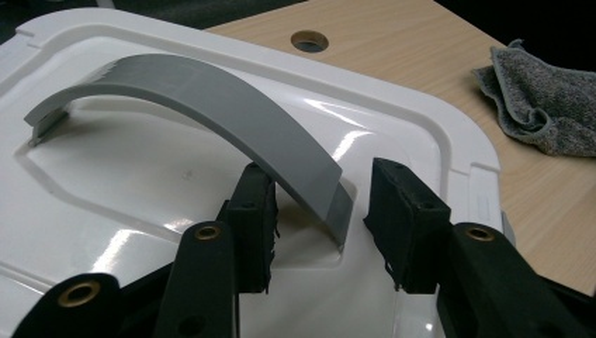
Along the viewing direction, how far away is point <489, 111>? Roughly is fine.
about 352mm

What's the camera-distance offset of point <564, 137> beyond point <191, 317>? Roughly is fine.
about 263mm

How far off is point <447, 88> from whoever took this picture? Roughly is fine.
about 370mm

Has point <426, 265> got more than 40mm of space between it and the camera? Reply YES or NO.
YES

